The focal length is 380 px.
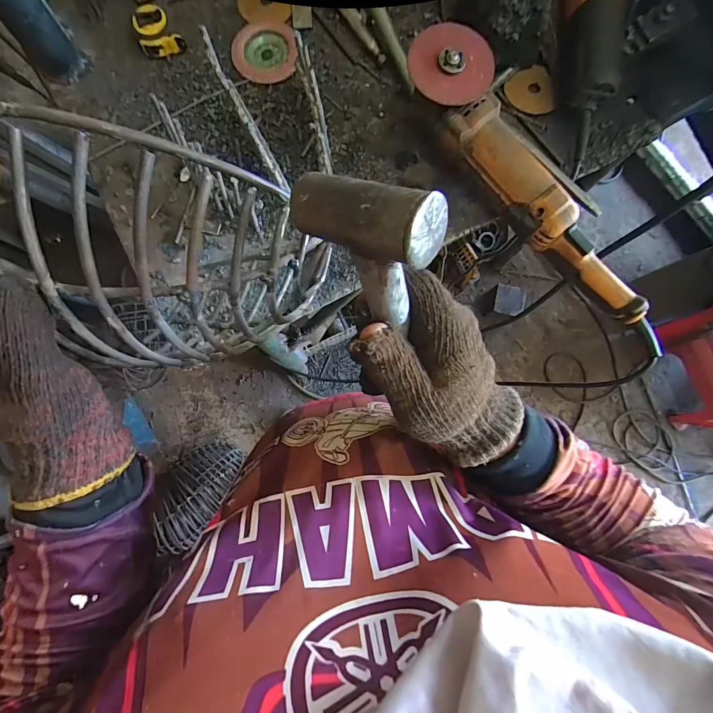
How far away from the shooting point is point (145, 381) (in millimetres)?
1300

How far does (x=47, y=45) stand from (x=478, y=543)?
676 mm

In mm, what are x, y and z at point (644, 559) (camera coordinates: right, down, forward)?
(190, 134, 248)

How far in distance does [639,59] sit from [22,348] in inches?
27.73

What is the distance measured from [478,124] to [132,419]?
1.305 meters

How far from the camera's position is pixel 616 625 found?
0.153 metres

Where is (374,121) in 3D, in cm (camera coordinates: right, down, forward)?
(2.3, -30.6, 49.7)

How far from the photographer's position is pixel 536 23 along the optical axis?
0.450 metres

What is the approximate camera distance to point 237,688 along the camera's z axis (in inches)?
6.12

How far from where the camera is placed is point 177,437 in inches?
51.18

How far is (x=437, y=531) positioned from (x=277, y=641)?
0.372ft

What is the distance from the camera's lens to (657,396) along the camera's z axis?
132.2 cm

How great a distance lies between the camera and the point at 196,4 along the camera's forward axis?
20.04 inches

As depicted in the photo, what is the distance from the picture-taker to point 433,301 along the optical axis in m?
0.221

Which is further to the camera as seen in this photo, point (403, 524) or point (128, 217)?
point (128, 217)

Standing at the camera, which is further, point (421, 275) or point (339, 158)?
point (339, 158)

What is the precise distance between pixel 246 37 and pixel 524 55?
357 mm

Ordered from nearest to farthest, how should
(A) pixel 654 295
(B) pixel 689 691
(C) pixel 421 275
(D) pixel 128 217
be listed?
(B) pixel 689 691 < (C) pixel 421 275 < (D) pixel 128 217 < (A) pixel 654 295

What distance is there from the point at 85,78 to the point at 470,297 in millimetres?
1149

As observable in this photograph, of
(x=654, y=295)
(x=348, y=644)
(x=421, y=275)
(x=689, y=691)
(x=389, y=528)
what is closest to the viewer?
(x=689, y=691)

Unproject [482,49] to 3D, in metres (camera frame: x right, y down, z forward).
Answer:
(0.134, -0.326, 0.408)

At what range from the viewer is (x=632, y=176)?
4.539ft

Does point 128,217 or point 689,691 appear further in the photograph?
point 128,217
